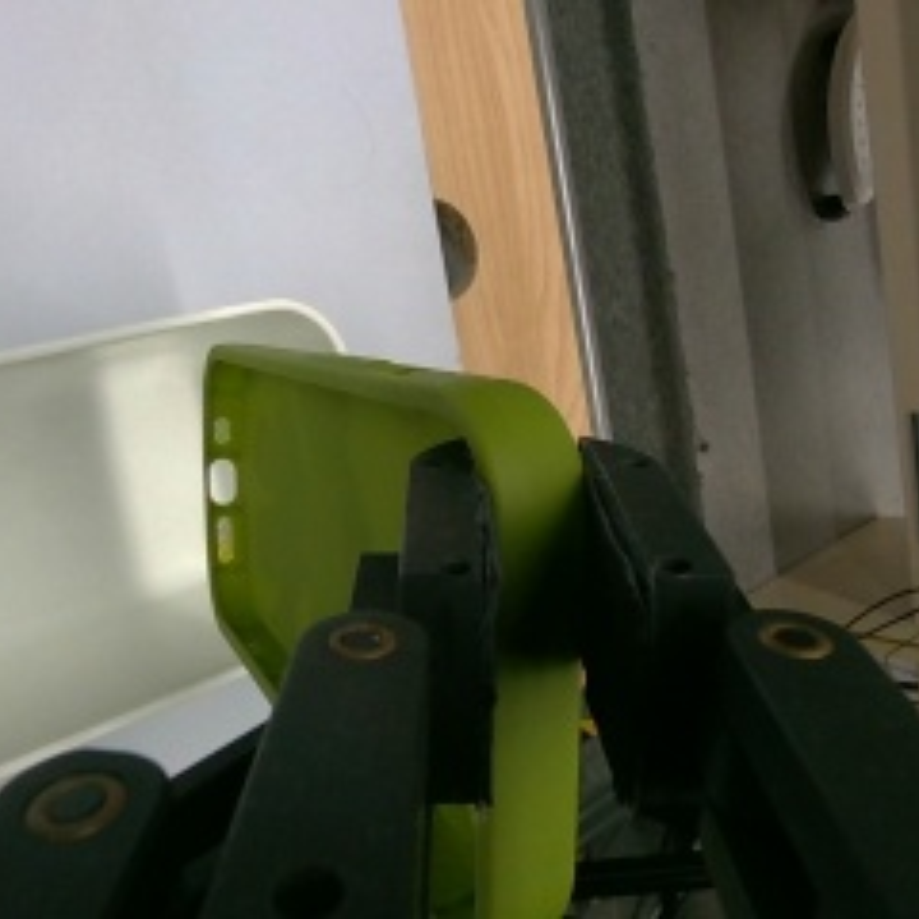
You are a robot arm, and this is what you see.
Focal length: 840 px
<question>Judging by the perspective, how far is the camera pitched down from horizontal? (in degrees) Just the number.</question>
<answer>53</answer>
